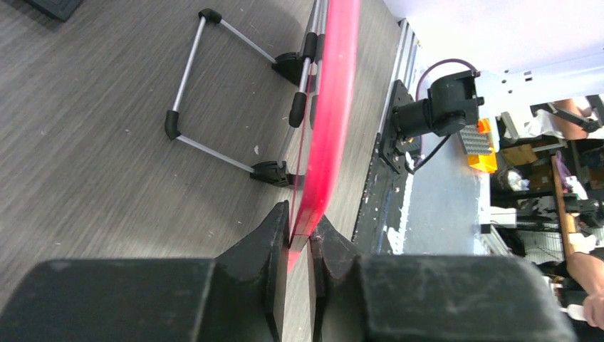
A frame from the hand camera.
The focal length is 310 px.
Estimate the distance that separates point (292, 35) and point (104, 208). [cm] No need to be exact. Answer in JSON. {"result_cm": 32}
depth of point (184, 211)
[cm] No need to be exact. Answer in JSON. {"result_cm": 27}
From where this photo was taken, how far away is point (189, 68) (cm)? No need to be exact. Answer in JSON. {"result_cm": 30}
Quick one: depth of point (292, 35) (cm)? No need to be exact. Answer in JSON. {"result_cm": 42}
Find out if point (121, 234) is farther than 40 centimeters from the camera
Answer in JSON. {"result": false}
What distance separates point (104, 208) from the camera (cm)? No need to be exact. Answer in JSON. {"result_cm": 23}
